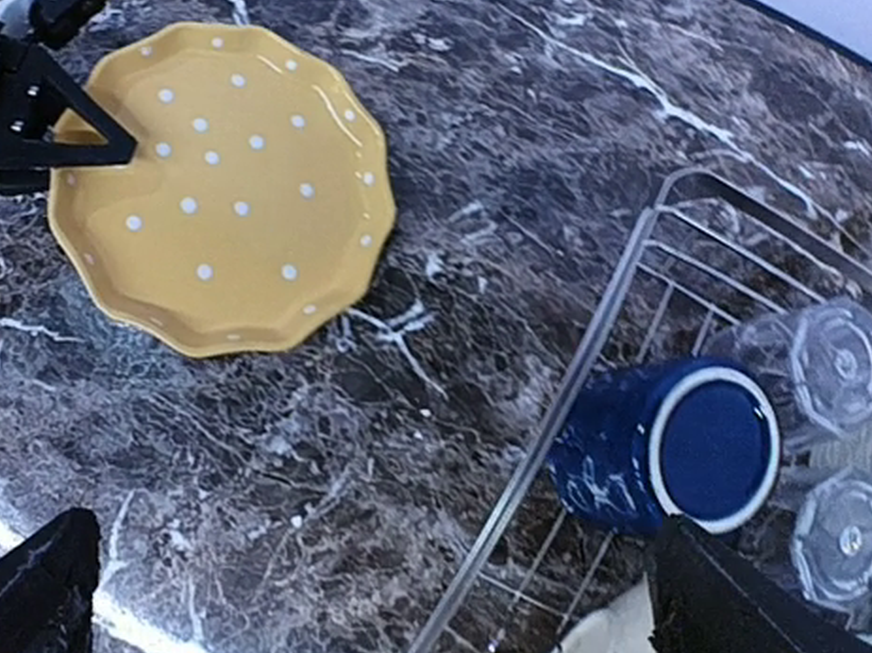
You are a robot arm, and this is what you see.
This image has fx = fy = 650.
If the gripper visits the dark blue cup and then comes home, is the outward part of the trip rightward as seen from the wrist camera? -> yes
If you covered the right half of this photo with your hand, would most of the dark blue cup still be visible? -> no
